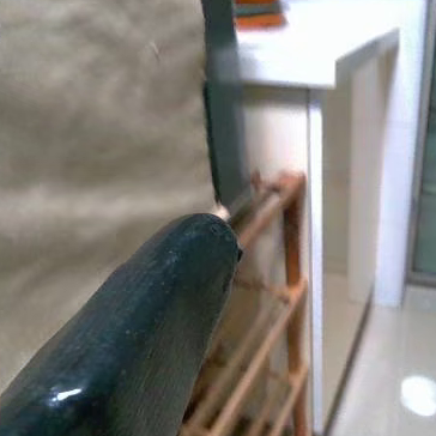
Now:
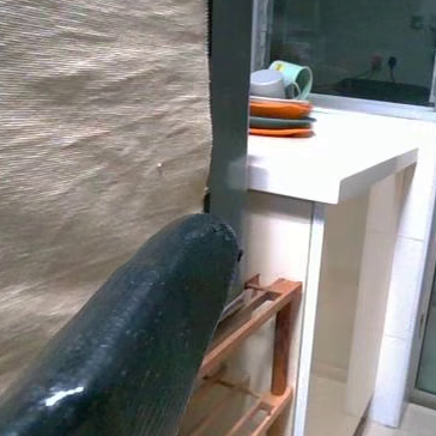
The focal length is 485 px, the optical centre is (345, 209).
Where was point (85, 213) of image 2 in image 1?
[90, 105]
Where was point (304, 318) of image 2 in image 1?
[311, 209]
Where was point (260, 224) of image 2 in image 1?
[258, 118]
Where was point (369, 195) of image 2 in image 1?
[352, 83]
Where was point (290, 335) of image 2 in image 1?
[299, 228]
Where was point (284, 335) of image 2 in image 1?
[293, 229]
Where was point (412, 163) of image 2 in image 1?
[394, 44]
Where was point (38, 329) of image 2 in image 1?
[70, 236]
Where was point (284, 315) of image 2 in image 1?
[291, 211]
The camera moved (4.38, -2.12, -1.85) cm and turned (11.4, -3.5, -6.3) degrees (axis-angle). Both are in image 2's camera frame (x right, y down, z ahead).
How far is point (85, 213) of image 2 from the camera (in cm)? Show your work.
Match in image 1: (90, 105)
Lens distortion: small
Corrected for the turn = (90, 105) rotated by (-11.4, 3.5, 6.3) degrees = (140, 180)
Disparity in x = 140 - 85 = 55 px
Pixels from centre = 140 - 345 = -205 px
Depth = (focal length * move right - pixels from centre * move ahead) / disparity = (485 * 4.38 - (-205) * (-1.85)) / 55 = (2124.3 - 379.25) / 55 = 1745.05 / 55 = 31.7 cm
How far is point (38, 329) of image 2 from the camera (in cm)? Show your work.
Match in image 1: (70, 236)
Lens distortion: small
Corrected for the turn = (70, 236) rotated by (-11.4, 3.5, 6.3) degrees = (95, 303)
Disparity in x = 95 - 38 = 57 px
Pixels from centre = 95 - 345 = -250 px
Depth = (focal length * move right - pixels from centre * move ahead) / disparity = (485 * 4.38 - (-250) * (-1.85)) / 57 = (2124.3 - 462.5) / 57 = 1661.8 / 57 = 29.2 cm
